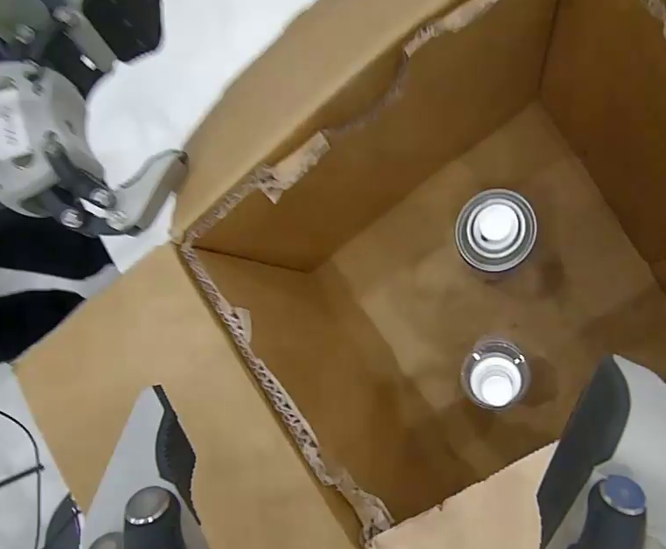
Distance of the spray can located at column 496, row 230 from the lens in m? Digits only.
0.219
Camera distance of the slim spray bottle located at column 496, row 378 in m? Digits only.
0.198
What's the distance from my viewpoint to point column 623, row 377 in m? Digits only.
0.078
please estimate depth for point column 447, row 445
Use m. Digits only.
0.317
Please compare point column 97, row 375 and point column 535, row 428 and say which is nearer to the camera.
point column 97, row 375
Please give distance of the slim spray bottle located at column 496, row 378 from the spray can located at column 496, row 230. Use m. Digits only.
0.077
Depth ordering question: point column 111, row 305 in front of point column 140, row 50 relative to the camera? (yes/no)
Yes.
